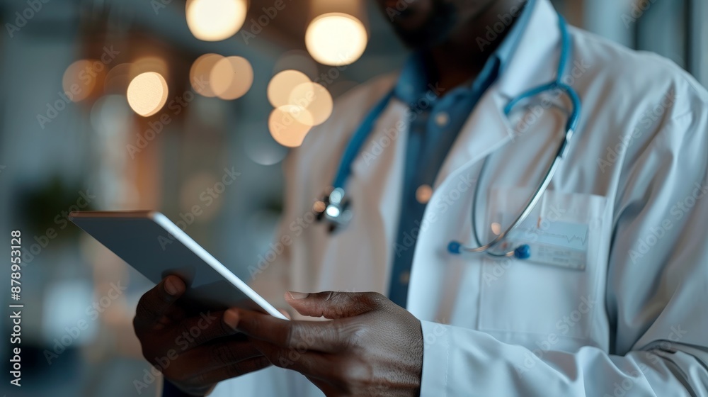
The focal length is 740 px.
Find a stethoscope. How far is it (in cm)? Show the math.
Position in the image: (340, 204)
Edge pixels: (315, 213), (576, 123)
Size in the image = √((576 - 315)² + (213 - 123)²) = 276 px
Real size ≈ 32.5 cm
Distance from the camera = focal length × real size / size in the image = 740 × 32.5 / 276 = 87.1 cm
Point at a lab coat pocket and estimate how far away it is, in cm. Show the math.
Position in the image: (548, 271)
Edge pixels: (531, 347), (559, 192)
Size in the image = √((559 - 531)² + (347 - 192)²) = 158 px
Real size ≈ 15.6 cm
Distance from the camera = focal length × real size / size in the image = 740 × 15.6 / 158 = 73.1 cm
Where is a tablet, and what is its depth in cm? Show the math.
Position in the image: (170, 257)
Edge pixels: (71, 213), (285, 319)
Size in the image = √((285 - 71)² + (319 - 213)²) = 239 px
Real size ≈ 18.6 cm
Distance from the camera = focal length × real size / size in the image = 740 × 18.6 / 239 = 57.6 cm
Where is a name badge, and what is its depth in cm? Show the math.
Position in the image: (554, 242)
Edge pixels: (511, 232), (587, 250)
Size in the image = √((587 - 511)² + (250 - 232)²) = 78 px
Real size ≈ 7.8 cm
Distance from the camera = focal length × real size / size in the image = 740 × 7.8 / 78 = 74.0 cm
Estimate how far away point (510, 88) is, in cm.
82.4
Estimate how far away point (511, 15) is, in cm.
87.5
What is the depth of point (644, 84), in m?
0.756
